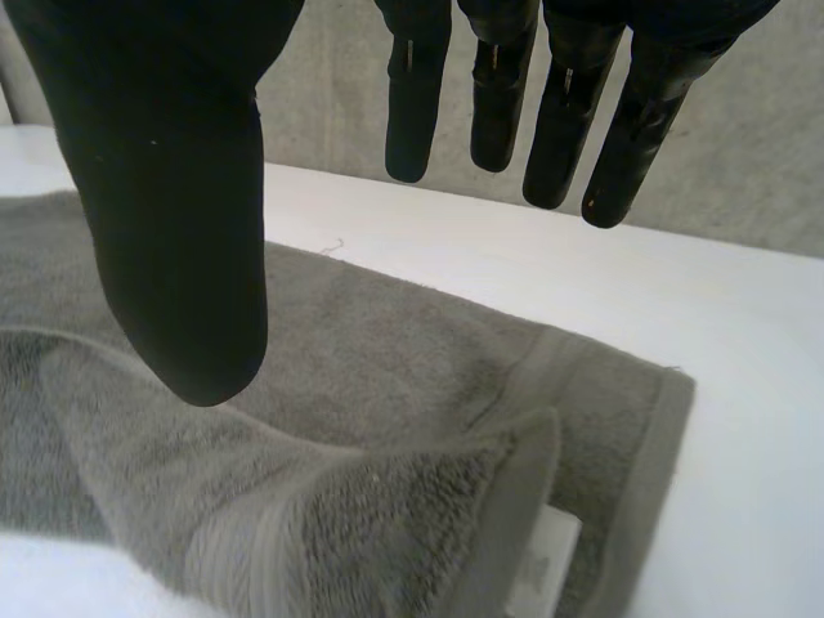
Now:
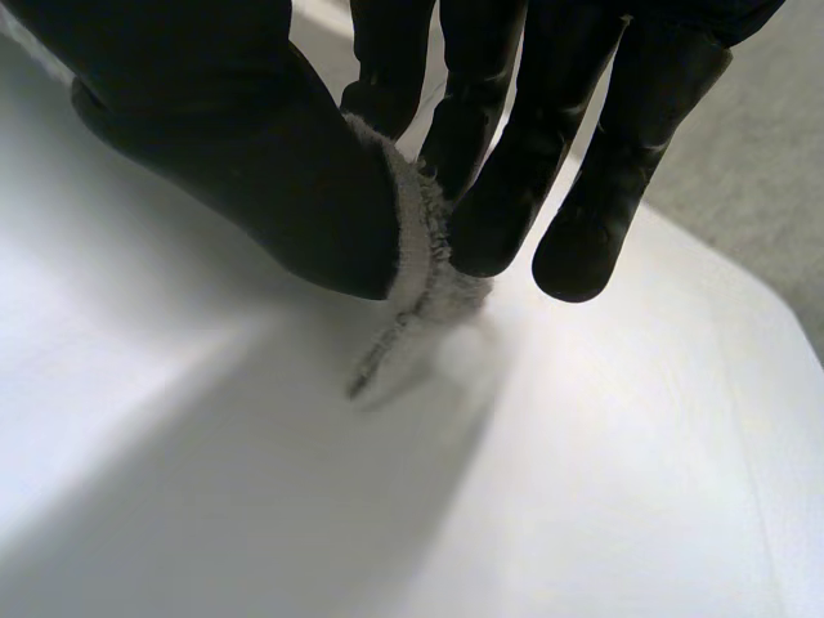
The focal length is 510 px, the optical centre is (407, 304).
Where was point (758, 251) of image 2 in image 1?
[818, 235]
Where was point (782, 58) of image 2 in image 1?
[751, 65]
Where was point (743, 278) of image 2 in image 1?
[814, 269]
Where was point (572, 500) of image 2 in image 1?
out of view
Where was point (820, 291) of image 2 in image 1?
out of view
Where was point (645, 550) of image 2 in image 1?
out of view
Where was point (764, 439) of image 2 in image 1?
out of view
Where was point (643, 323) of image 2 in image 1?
[731, 392]
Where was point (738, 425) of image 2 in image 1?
out of view
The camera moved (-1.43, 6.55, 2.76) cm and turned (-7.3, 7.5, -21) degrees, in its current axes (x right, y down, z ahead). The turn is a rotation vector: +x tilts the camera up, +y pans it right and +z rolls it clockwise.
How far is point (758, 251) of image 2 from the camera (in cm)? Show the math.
Same point in image 1: (818, 235)
Lens distortion: small
With the camera's turn undone = (818, 235) rotated by (7.3, -7.5, 21) degrees = (730, 308)
Shift in y = 308 - 251 = 57 px
Pixels from centre = 308 - 304 = 4 px
Depth = (focal length * move down - pixels from centre * move ahead) / shift = (510 * 6.55 - 4 * 2.76) / 57 = (3340.5 - 11.04) / 57 = 3329.46 / 57 = 58.4 cm
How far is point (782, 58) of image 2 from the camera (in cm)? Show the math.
Same point in image 1: (751, 65)
Lens distortion: small
With the camera's turn undone = (751, 65) rotated by (7.3, -7.5, 21) degrees = (746, 134)
Shift in y = 134 - 58 = 76 px
Pixels from centre = 134 - 304 = -170 px
Depth = (focal length * move down - pixels from centre * move ahead) / shift = (510 * 6.55 - (-170) * 2.76) / 76 = (3340.5 - (-469.2)) / 76 = 3809.7 / 76 = 50.1 cm
